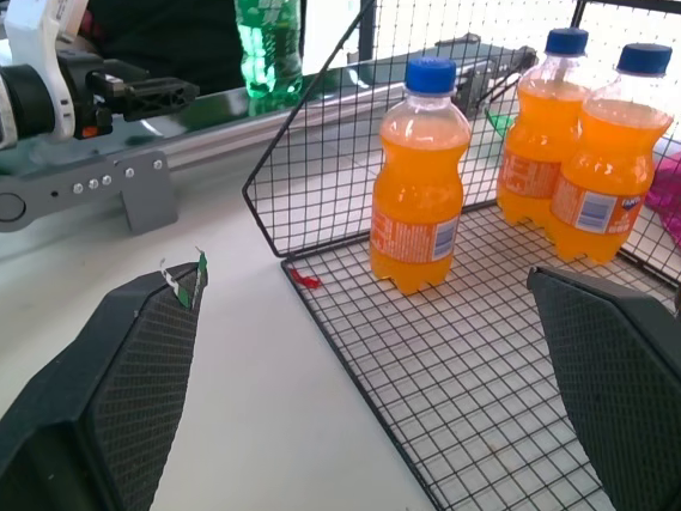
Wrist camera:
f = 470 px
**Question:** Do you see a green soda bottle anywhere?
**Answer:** yes

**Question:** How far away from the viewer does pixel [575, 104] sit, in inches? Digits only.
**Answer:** 13.5

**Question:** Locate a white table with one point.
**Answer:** [250, 442]

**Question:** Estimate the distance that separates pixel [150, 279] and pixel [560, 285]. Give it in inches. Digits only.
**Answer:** 2.9

